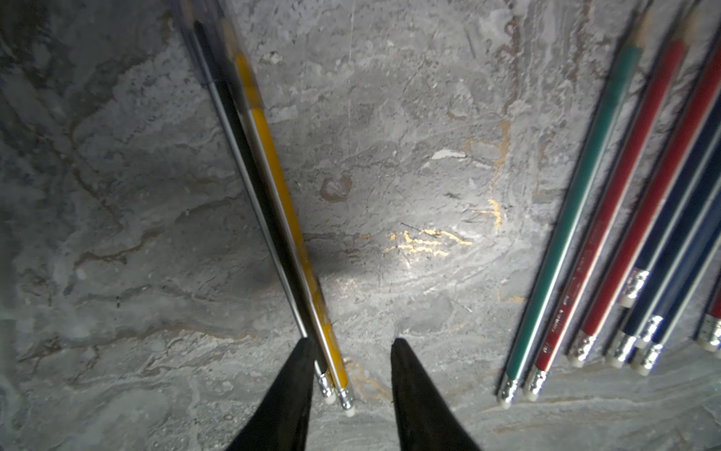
Find: distance between gripper tips and the green pencil at column 629, row 55. I need it in inches. Digits only. Answer: 6.1
